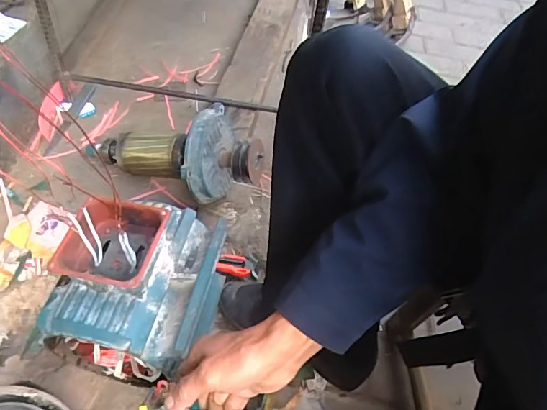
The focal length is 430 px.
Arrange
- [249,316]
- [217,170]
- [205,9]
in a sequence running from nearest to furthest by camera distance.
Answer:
[249,316], [217,170], [205,9]

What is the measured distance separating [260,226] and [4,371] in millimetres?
455

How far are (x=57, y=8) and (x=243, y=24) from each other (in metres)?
0.478

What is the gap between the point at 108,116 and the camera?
90.4 centimetres

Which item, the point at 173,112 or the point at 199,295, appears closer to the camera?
the point at 199,295

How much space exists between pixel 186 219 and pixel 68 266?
0.153m

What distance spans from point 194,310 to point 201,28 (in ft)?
3.133

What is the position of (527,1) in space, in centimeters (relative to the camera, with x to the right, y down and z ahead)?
(122.0, -98.6, 215.8)

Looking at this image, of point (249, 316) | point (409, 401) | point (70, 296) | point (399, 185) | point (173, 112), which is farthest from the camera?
point (173, 112)

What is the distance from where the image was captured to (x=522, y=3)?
210.2 cm

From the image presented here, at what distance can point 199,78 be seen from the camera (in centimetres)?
102.8

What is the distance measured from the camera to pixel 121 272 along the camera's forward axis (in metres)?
0.487

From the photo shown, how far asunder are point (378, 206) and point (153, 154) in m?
0.481

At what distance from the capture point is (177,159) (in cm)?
72.9

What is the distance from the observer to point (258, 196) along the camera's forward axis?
829mm

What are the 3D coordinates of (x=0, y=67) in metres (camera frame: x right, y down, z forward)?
(-0.485, -0.243, 0.726)

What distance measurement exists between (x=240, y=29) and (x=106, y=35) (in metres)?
0.361

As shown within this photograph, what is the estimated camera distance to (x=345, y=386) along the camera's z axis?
0.690 metres

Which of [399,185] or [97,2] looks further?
[97,2]

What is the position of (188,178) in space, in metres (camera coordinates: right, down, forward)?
(-0.137, -0.042, 0.674)

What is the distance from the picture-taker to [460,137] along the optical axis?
342mm

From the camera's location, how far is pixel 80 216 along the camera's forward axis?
46.7cm

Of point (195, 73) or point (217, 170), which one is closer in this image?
point (217, 170)
